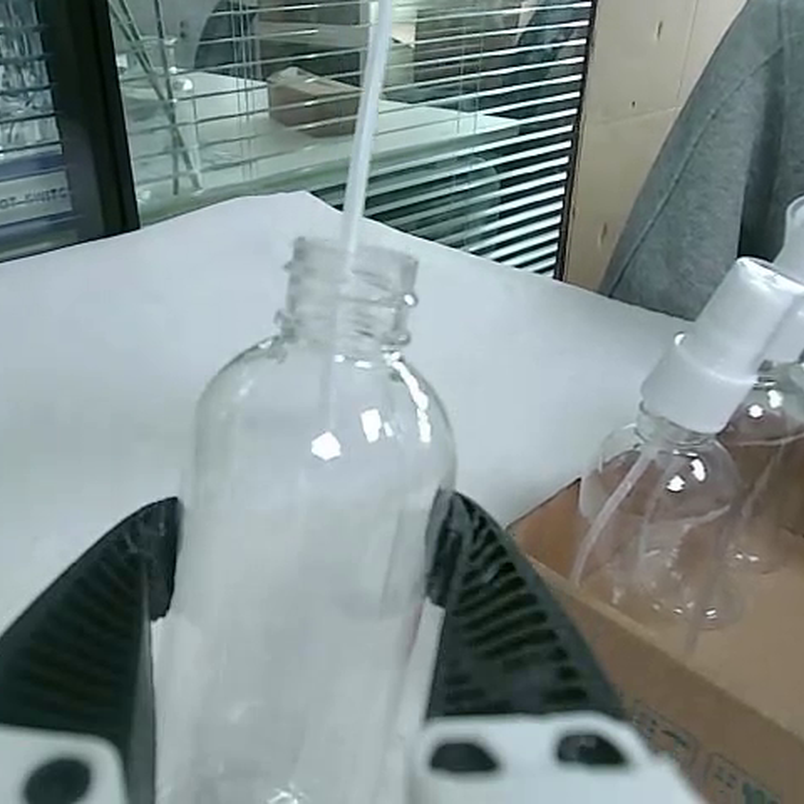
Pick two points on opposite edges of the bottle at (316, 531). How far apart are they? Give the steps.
Physical size ≈ 4.1 cm
Edge pixels: (185, 511), (426, 548)
Size in pixels = √((426 − 185)² + (548 − 511)²) = 244 px
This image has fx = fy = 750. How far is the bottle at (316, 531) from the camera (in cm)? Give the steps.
Distance from the camera = focal length × physical size / size in pixels = 750 × 4.1 / 244 = 12.6 cm
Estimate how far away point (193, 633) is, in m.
0.130
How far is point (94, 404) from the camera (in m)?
0.426
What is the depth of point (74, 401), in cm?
42.8
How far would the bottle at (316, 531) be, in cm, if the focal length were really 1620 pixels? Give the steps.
Distance from the camera = focal length × physical size / size in pixels = 1620 × 4.1 / 244 = 27.2 cm
